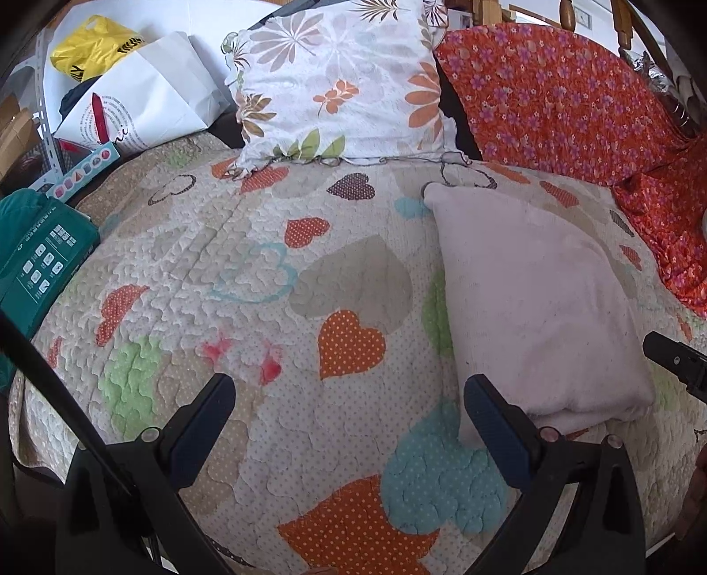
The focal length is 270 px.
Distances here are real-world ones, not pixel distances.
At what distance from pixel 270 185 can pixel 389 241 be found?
0.23 meters

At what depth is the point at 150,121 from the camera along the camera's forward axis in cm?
42.1

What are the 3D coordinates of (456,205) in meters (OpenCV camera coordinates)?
(0.125, -0.107, 0.289)

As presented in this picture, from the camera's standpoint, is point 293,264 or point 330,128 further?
point 330,128

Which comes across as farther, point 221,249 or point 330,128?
point 330,128

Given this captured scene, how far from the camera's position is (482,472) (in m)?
0.14

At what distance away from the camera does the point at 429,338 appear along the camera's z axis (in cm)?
21.1

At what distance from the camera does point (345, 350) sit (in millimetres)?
209

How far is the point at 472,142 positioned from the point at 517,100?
15.4 cm

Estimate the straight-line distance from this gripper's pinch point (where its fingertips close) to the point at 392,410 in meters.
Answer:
0.07

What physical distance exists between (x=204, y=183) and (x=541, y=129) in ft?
2.36

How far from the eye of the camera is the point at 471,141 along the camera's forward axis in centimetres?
48.1

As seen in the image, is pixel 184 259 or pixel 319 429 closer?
pixel 319 429

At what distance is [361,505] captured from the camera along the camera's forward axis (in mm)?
130

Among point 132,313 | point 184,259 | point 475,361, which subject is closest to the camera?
point 475,361

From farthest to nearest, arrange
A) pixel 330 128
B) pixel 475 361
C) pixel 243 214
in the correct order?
pixel 330 128
pixel 243 214
pixel 475 361

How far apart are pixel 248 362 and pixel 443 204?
269mm

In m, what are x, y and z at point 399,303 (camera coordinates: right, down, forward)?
(0.044, 0.007, 0.238)

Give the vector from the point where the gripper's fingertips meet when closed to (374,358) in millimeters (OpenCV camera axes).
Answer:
(19, 13, 72)

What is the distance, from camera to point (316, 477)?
0.14m

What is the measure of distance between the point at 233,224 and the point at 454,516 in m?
0.40

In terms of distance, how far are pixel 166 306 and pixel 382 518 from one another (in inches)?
10.84

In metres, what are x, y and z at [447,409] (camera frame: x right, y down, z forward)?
(0.068, 0.079, 0.169)

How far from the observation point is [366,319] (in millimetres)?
228

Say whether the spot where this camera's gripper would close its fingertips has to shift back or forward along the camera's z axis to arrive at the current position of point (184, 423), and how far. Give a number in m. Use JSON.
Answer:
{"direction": "back", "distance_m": 0.061}

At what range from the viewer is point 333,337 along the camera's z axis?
21.8 centimetres

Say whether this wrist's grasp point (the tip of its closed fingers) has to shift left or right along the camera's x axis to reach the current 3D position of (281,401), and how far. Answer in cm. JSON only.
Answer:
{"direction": "left", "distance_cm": 4.8}
